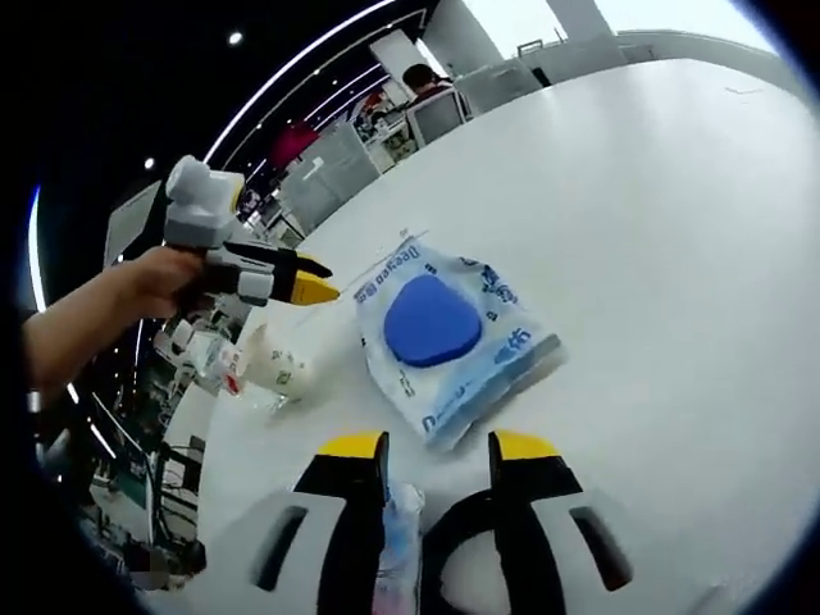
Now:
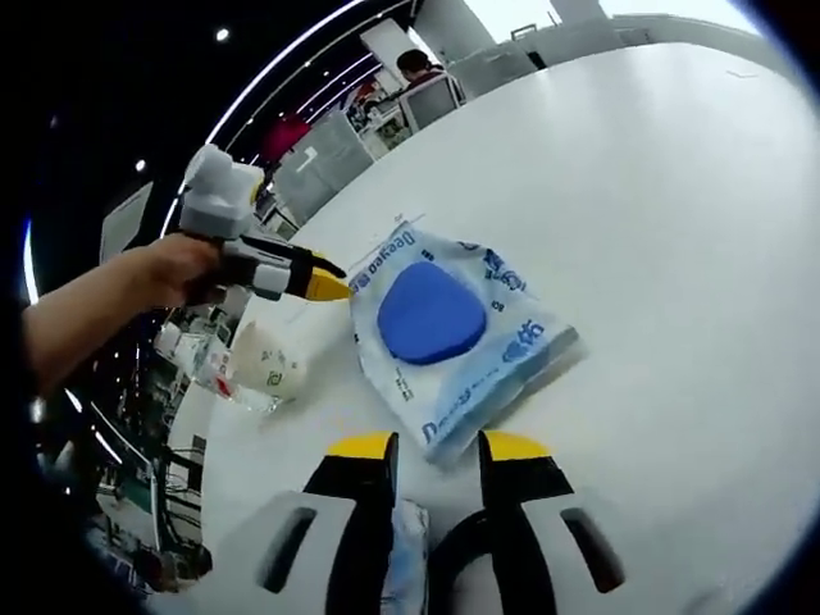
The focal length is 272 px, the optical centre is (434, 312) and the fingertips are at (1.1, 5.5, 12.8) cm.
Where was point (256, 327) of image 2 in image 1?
[267, 329]
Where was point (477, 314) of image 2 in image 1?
[473, 323]
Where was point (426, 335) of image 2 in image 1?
[427, 339]
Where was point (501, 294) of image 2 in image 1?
[495, 305]
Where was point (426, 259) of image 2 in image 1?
[429, 272]
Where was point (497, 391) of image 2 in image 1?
[488, 388]
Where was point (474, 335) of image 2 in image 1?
[471, 341]
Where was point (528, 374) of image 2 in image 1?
[515, 374]
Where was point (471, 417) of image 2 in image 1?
[464, 410]
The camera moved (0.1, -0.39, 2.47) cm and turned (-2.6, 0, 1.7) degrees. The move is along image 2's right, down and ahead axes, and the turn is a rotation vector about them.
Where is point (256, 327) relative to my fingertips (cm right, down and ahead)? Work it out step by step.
Match in image 1: (267, 329)
Lens distortion: too large to triangulate
Depth by eye ~ 25.3 cm
Right of the camera ~ -19.7 cm
Down from the camera ~ 1.7 cm
Offset = (right, down, depth) - fingertips = (-19.7, 1.7, 25.3) - (1.1, 5.5, 12.8) = (-20.8, -3.8, 12.5) cm
Would the fingertips close on that exact spot? no
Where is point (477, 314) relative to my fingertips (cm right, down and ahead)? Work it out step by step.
Match in image 1: (473, 323)
Lens distortion: small
With the camera's turn undone = (473, 323) rotated by (2.6, 0, -1.7) degrees = (473, 309)
Parallax in y = 309 - 314 = -5 px, too small to triangulate
Depth by eye ~ 18.0 cm
Right of the camera = (x - centre x) * depth / focal length = (477 - 434) * 18.0 / 272 = 2.8 cm
Down from the camera = (y - centre y) * depth / focal length = (314 - 312) * 18.0 / 272 = 0.1 cm
Offset = (right, down, depth) - fingertips = (2.8, 0.1, 18.0) - (1.1, 5.5, 12.8) = (1.7, -5.4, 5.2) cm
Would the fingertips close on that exact spot? no
